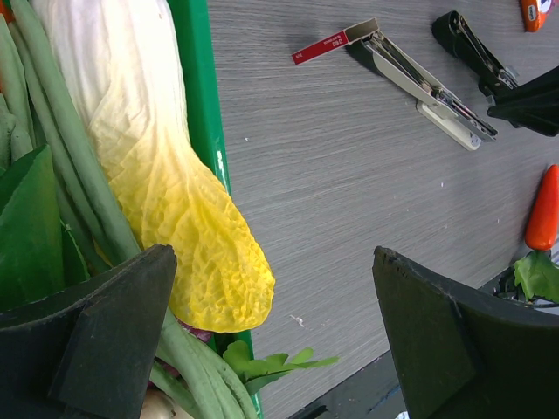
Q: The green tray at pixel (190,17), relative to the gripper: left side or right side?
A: left
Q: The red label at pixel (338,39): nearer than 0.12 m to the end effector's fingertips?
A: no
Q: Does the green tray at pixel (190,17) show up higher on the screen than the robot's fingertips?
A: yes
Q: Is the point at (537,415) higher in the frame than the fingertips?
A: no
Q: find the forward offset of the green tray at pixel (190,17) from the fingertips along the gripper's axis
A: 0.137 m
